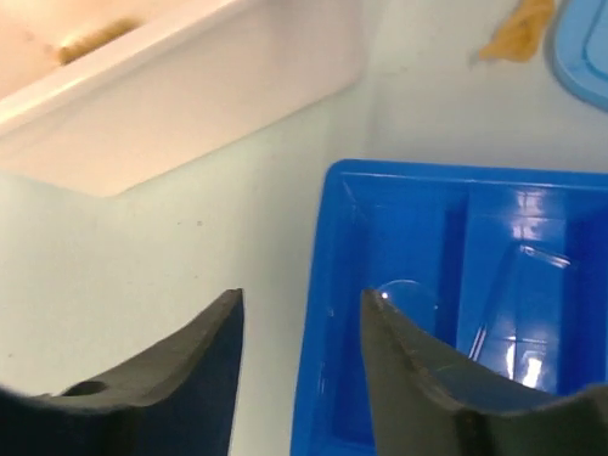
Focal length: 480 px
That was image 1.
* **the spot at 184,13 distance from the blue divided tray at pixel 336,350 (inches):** 8.8
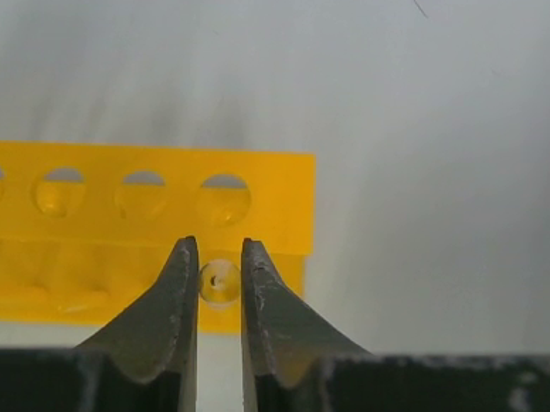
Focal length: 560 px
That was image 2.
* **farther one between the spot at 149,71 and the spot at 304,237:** spot at 149,71
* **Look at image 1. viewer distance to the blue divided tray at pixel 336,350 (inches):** 12.7
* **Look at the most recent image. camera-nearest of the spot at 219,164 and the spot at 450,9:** spot at 219,164
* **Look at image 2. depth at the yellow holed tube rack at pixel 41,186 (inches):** 8.3
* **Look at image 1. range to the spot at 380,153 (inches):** 15.2
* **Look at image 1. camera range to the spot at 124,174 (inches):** 15.6
